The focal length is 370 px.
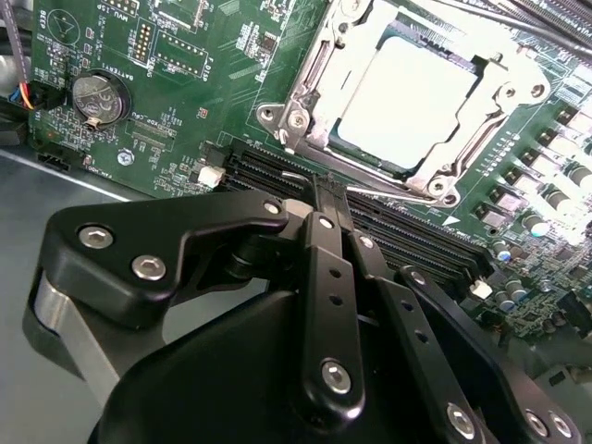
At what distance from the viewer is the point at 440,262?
191 mm

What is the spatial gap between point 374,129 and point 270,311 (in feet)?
0.312

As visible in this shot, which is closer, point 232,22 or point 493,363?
point 493,363

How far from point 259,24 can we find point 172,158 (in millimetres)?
71

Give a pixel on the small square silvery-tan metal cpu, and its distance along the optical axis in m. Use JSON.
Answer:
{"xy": [408, 92], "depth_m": 0.141}

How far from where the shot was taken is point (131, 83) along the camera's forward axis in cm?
15.1

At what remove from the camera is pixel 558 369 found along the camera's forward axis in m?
0.187

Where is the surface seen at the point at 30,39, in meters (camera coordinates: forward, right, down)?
(0.148, -0.108, -0.073)

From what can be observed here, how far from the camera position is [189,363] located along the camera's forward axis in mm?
63

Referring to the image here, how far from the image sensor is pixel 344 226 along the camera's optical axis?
0.429 feet

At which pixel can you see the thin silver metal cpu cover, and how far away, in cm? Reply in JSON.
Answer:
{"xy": [305, 88], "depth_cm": 14.3}

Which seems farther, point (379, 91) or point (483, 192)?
point (483, 192)

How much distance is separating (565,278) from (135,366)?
0.224 meters

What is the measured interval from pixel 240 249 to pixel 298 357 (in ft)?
0.159

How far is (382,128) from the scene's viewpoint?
0.149m

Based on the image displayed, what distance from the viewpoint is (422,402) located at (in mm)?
69

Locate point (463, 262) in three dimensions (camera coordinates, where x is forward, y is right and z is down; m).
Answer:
(0.189, 0.088, 0.022)

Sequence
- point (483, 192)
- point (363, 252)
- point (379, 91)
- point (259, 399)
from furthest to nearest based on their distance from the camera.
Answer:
point (483, 192), point (379, 91), point (363, 252), point (259, 399)

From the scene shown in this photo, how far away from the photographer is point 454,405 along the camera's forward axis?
0.227 feet
